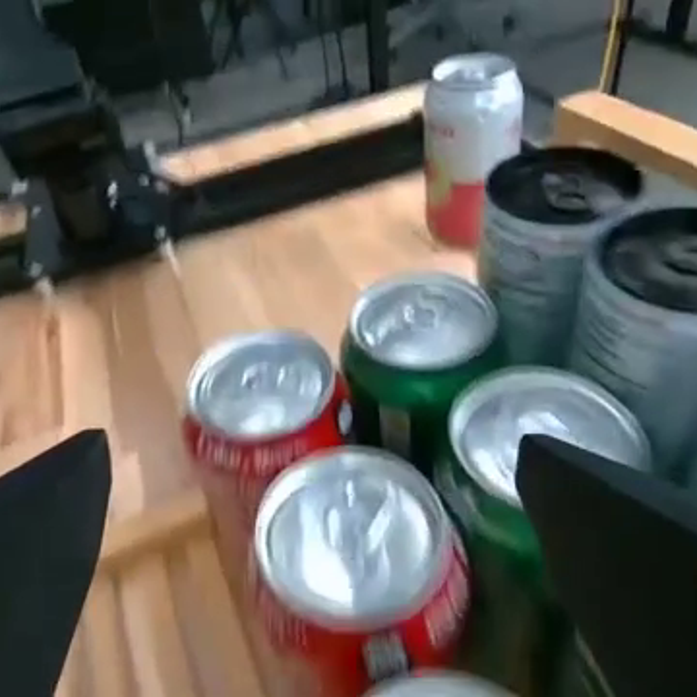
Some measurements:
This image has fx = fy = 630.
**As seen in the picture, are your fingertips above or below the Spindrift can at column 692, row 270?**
In the picture, the fingertips are below the Spindrift can at column 692, row 270.

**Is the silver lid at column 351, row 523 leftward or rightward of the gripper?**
Right, that's it.

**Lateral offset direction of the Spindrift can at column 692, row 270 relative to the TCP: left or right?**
Hmm, right.

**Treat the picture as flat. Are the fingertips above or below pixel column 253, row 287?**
In the picture, the fingertips are below pixel column 253, row 287.

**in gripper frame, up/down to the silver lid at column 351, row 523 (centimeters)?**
5.3 centimetres down in the tool frame.

